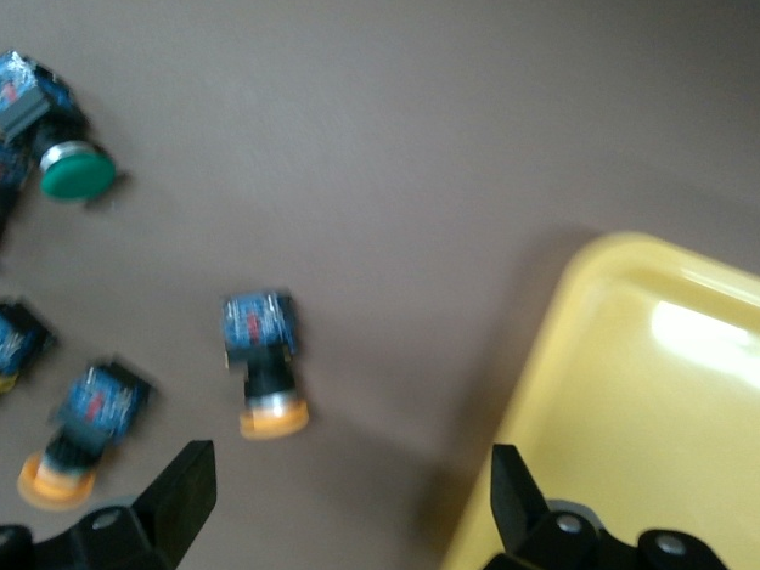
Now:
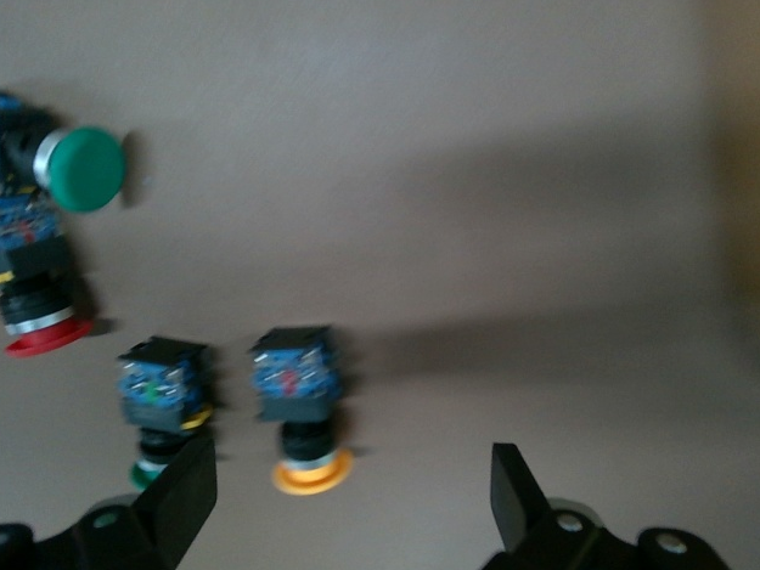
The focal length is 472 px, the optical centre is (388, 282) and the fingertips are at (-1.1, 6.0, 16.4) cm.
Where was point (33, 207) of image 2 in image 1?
[17, 162]
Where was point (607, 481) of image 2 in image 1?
out of view
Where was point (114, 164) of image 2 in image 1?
[100, 183]
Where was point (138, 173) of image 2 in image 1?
[113, 195]
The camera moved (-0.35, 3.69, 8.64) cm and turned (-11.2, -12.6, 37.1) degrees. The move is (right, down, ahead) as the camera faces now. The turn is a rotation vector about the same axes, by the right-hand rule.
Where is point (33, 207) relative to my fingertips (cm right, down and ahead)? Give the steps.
Match in image 1: (17, 162)
Lens distortion: small
With the camera's turn undone = (17, 162) rotated by (11.2, 12.6, -37.1) degrees = (128, 284)
Parallax in x = 128 - 33 = 95 px
Pixels from centre = 128 - 388 = -260 px
Depth = (focal length · move right - pixels from centre · move ahead) / parallax = (472 · (-0.35) - (-260) · 8.64) / 95 = (-165.2 - (-2246.4)) / 95 = 2081.2 / 95 = 21.9 cm
Right of the camera ≈ -16.7 cm
Down from the camera ≈ -3.5 cm
From the fingertips = (right, down, depth) - fingertips = (-16.7, -3.5, 21.9) - (-1.1, 6.0, 16.4) = (-15.6, -9.5, 5.5) cm
If I closed now, would that point be between the fingertips? no
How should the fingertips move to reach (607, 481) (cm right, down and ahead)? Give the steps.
Match in image 1: out of view, so can't triangulate
Estimated depth ≈ 24.1 cm
Right of the camera ≈ 11.3 cm
Down from the camera ≈ 10.3 cm
From the fingertips = (right, down, depth) - fingertips = (11.3, 10.3, 24.1) - (-1.1, 6.0, 16.4) = (12.4, 4.3, 7.7) cm
If I closed now, would that point be between the fingertips? no
